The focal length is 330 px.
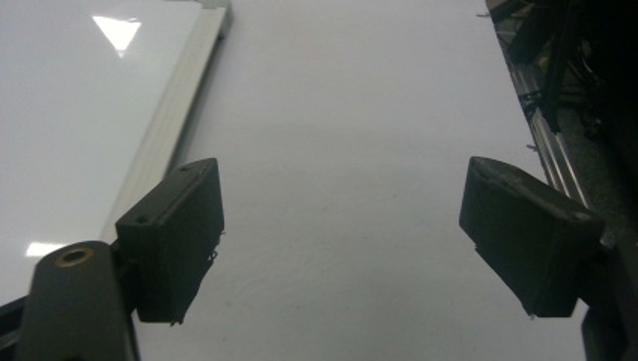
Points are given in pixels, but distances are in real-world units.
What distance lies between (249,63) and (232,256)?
12.4cm

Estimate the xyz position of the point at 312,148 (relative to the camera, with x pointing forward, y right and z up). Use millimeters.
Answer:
(170, -3, 17)

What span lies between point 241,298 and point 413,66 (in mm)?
169

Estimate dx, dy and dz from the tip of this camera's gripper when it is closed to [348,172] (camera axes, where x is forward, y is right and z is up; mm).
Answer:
(50, 6, 10)

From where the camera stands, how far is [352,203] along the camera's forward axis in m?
0.153

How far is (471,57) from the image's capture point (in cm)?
21.5

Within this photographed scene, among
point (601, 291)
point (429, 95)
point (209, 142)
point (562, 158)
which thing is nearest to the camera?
point (601, 291)

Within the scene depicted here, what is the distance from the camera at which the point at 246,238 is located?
0.467 ft

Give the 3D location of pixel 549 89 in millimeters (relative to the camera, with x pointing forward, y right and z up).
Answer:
(1068, 762, 299)

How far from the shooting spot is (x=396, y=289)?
13.3 centimetres

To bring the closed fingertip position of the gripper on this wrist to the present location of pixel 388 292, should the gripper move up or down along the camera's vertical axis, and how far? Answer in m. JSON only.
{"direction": "down", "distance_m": 0.039}

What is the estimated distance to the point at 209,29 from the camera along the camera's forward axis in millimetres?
202

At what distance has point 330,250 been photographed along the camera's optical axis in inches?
5.53

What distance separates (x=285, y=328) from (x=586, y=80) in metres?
1.403

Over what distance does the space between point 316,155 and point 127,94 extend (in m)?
0.112

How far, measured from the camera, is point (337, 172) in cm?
16.3

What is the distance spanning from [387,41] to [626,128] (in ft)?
3.947

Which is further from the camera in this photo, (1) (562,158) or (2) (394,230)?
(1) (562,158)

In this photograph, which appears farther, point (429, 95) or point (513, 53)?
point (513, 53)

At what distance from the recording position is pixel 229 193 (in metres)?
0.154

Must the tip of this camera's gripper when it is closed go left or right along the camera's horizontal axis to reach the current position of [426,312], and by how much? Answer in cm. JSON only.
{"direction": "right", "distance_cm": 3.4}

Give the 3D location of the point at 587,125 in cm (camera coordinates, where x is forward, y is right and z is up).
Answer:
(111.4, 92.4, 18.8)

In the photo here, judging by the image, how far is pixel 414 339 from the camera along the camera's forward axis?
0.123 meters

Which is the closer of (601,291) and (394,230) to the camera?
(601,291)

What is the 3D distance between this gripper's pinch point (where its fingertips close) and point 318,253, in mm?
38

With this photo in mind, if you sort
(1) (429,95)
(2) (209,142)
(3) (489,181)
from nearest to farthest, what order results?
1. (3) (489,181)
2. (2) (209,142)
3. (1) (429,95)

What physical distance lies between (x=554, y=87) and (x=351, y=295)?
124.9 centimetres
